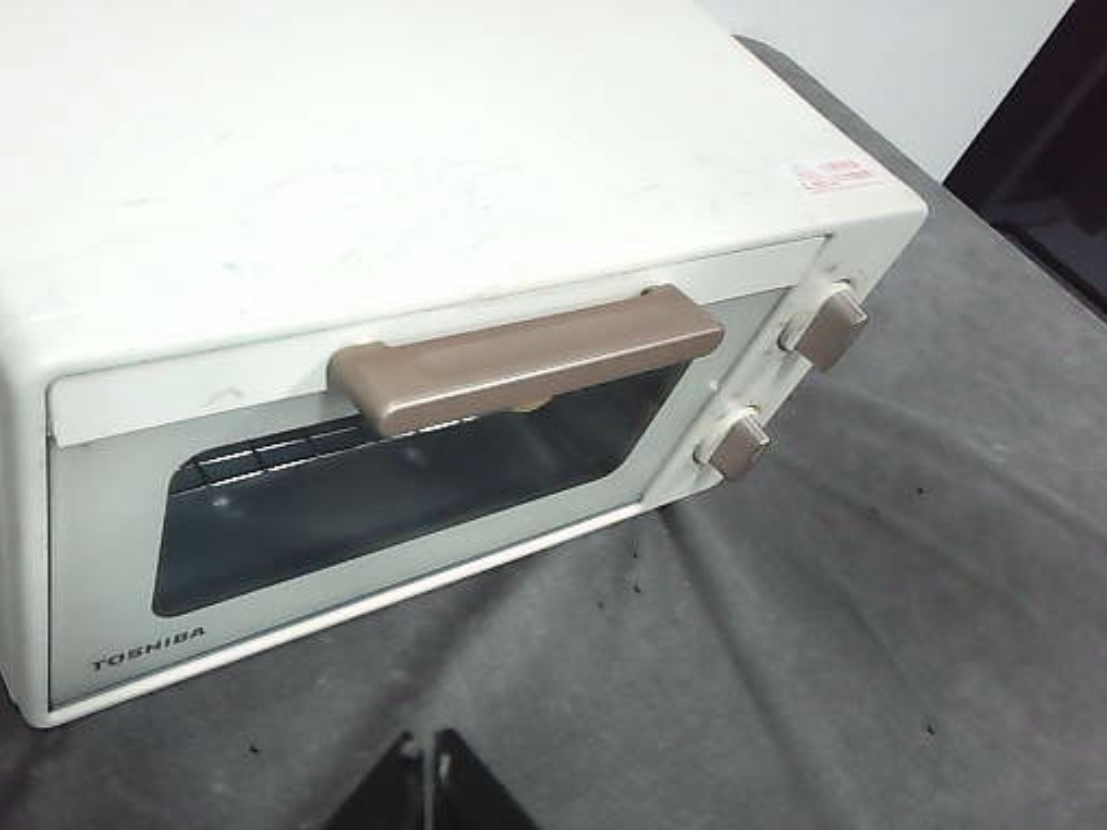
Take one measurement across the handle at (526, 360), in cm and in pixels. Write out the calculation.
Real size ~ 2.5 cm
Edge pixels: (519, 322), (535, 403)
Apparent size = sqrt((535 - 519)**2 + (403 - 322)**2) = 83 px
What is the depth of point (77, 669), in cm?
33.7
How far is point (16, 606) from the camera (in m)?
0.295
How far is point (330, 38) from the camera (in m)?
0.341
